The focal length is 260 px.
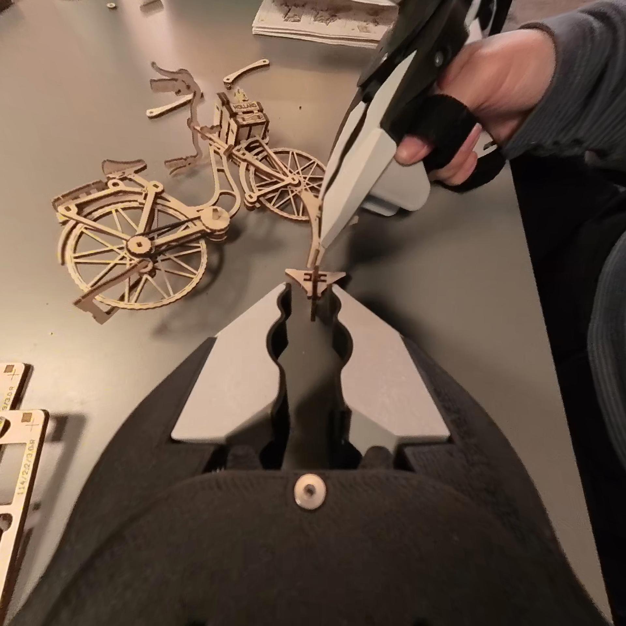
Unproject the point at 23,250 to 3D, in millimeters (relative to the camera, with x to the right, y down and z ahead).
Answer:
(-196, -43, 178)

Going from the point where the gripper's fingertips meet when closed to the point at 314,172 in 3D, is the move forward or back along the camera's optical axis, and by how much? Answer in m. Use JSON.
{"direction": "forward", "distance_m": 0.061}

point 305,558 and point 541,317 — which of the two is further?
point 541,317

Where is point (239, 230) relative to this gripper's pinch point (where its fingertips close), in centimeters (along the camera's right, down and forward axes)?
(-5.3, -4.5, 3.8)

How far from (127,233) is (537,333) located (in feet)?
0.934

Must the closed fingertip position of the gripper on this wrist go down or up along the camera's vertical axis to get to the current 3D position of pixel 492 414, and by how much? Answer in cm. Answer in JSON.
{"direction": "down", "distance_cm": 7.2}

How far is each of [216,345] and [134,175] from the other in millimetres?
137

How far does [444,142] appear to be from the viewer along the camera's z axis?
0.143 meters

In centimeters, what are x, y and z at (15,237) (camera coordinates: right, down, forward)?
(-20.5, -5.2, 18.2)

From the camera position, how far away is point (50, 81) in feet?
0.825

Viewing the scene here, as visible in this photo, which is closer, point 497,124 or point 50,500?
point 50,500

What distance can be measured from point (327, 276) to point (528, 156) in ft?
0.830

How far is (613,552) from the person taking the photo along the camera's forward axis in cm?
21.2

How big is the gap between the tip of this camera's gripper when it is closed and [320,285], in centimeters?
0.8

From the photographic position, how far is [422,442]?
0.208 ft

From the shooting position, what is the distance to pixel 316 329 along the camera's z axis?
6.43 inches

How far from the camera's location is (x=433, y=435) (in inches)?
2.52

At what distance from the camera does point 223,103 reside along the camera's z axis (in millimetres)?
176

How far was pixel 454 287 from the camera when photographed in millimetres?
178

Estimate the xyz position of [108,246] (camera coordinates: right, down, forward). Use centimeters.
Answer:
(-11.0, -3.6, 14.1)

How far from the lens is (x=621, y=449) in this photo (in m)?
0.197

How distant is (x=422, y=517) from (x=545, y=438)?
147 millimetres

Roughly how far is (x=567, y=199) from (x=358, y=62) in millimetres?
261

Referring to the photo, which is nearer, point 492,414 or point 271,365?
point 271,365

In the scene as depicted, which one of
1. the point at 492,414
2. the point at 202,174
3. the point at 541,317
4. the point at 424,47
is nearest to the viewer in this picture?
the point at 424,47

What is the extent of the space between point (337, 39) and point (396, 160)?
0.859ft

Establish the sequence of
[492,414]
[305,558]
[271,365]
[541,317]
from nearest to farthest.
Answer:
[305,558] → [271,365] → [492,414] → [541,317]
